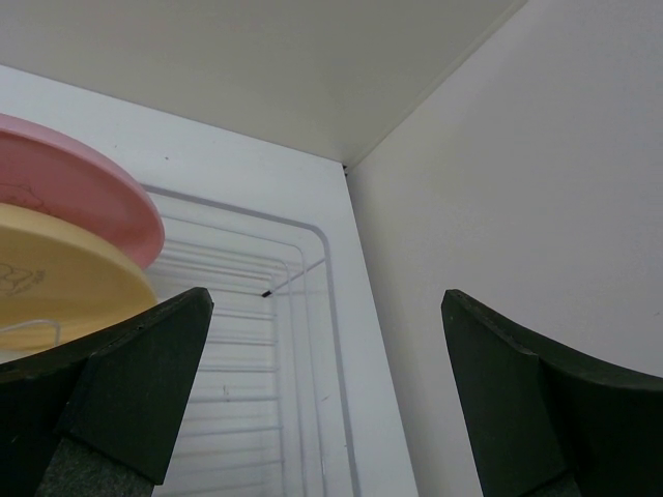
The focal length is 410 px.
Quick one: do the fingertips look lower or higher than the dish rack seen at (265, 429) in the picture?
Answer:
Higher.
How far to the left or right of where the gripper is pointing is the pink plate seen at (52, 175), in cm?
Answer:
16.5cm left.
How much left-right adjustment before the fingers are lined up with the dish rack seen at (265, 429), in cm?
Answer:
7.1cm left.
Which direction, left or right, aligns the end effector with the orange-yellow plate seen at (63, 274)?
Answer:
Left.
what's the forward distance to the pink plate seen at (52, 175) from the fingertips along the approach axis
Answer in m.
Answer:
0.102m.
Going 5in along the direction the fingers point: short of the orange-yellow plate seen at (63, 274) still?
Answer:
No.
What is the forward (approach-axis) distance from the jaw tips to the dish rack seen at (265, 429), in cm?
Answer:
4.1cm.
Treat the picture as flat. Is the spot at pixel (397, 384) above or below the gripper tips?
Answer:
Below.
